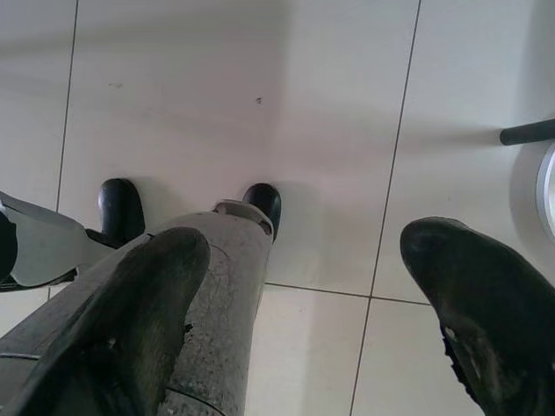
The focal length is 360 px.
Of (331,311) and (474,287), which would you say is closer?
(474,287)

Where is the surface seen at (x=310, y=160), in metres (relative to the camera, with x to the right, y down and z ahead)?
(0.057, -0.083, 0.620)

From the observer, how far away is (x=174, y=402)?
89 mm

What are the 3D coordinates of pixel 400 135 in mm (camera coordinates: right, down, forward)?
(213, -125, 613)

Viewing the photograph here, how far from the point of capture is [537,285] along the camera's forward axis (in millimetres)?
64

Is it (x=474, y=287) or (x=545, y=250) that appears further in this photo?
(x=545, y=250)

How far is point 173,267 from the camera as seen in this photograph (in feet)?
0.266

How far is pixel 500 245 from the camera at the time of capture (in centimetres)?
7.3

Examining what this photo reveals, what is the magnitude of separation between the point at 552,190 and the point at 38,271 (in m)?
0.736

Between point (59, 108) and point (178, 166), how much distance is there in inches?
9.08

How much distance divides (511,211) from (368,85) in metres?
0.329

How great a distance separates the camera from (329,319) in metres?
0.669

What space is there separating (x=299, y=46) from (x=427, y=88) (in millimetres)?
229

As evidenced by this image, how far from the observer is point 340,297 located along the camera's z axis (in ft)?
2.198

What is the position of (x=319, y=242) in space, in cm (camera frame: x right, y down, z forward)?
(7.4, 6.2, 63.4)

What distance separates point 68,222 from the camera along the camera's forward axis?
0.397 meters

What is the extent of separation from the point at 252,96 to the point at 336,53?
161 millimetres

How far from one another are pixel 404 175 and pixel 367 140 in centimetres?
8.8

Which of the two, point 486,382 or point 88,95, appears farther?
point 88,95

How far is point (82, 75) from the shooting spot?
24.12 inches

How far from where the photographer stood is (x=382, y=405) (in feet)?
2.191
